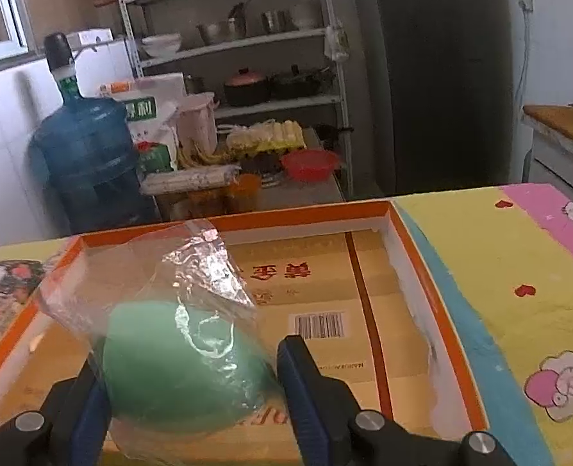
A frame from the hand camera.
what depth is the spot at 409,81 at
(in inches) I'd estimate 66.6 inches.
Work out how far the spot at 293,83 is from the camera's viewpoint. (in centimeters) Estimated at 191.2 centimeters.
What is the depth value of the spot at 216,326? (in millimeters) The depth is 99 millimeters.
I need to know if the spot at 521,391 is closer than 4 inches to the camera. no
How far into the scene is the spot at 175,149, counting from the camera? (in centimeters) 135.6 centimeters.
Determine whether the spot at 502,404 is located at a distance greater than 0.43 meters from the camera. no
